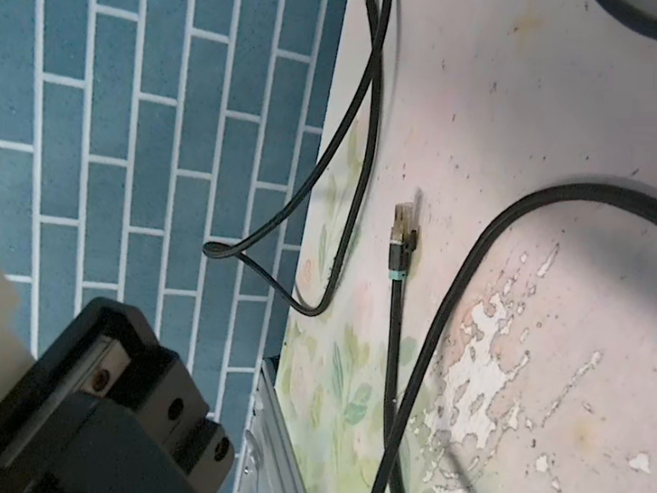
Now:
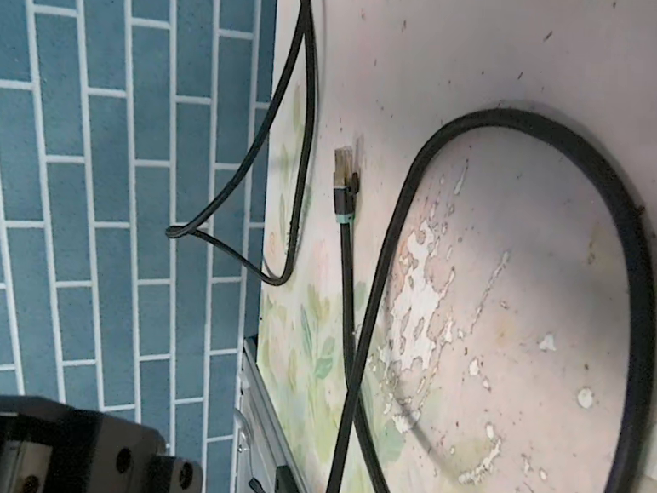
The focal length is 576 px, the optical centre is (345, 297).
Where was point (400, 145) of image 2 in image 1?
[474, 209]
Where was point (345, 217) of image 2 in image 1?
[399, 273]
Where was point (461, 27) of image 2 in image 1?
[566, 105]
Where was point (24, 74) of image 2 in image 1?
[78, 72]
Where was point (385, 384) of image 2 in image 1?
[429, 451]
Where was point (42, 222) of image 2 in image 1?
[76, 221]
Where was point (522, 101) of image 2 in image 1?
[637, 199]
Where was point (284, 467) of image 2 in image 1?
out of view
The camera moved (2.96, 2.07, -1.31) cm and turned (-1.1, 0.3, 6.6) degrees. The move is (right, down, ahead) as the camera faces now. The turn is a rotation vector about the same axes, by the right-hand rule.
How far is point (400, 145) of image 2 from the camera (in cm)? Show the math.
In image 1: (474, 209)
Lens distortion: small, but non-square pixels can throw off triangulation
Estimated depth ≈ 30.5 cm
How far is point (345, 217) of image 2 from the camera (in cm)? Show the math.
In image 1: (399, 273)
Lens distortion: small
With the camera's turn undone = (399, 273) rotated by (1.1, -0.3, -6.6) degrees = (392, 256)
Disparity in x = 392 - 345 = 47 px
Pixels from centre = 392 - 345 = 47 px
Depth = (focal length × move right - pixels from centre × move ahead) / disparity = (576 × 2.96 - 47 × (-1.31)) / 47 = (1704.96 - (-61.57)) / 47 = 1766.53 / 47 = 37.6 cm
